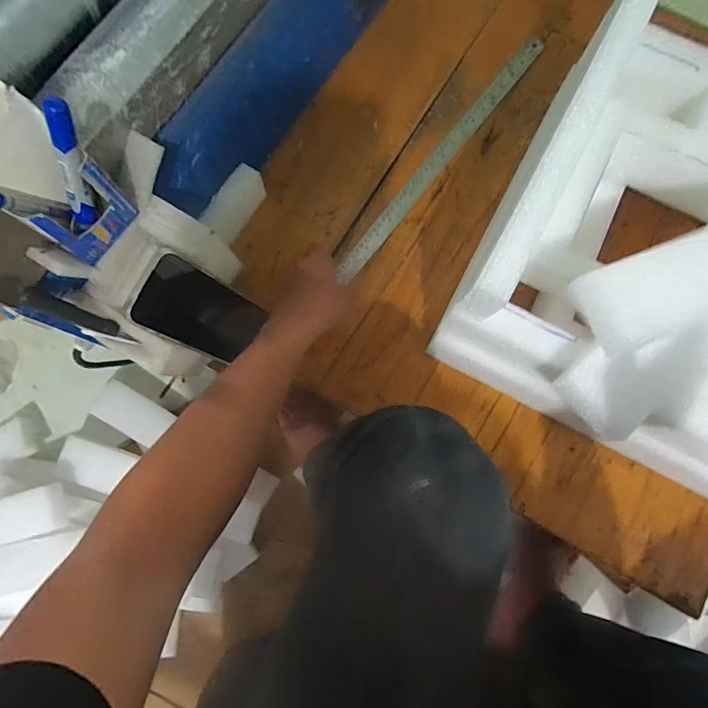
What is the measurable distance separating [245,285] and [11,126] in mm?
320

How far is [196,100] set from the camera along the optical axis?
1.449ft

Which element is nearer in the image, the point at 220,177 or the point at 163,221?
the point at 163,221

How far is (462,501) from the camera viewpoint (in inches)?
11.22

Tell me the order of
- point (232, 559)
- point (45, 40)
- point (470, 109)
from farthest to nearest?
point (232, 559) > point (470, 109) > point (45, 40)

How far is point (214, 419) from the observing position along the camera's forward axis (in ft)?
1.098

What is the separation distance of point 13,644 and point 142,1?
485 mm

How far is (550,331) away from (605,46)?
273 millimetres

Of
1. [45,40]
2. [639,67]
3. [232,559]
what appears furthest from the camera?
[232,559]

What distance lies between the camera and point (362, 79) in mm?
656

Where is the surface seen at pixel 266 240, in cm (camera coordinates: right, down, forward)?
(-12.2, -15.8, 60.3)

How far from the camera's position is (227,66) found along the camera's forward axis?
0.452 meters

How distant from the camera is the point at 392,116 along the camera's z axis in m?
0.639

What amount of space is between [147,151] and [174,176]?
0.084 meters

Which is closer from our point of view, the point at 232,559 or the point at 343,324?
the point at 343,324

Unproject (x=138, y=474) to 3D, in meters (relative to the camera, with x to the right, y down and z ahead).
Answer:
(-0.159, 0.089, 0.320)

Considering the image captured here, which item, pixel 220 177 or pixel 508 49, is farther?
pixel 508 49

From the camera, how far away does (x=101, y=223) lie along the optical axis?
0.372 m

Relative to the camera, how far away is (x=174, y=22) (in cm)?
37.7

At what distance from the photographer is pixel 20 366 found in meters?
0.933

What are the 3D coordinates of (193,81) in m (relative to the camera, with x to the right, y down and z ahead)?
(-0.157, -0.266, 0.422)

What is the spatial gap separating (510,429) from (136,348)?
449mm

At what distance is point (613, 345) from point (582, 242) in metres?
0.216
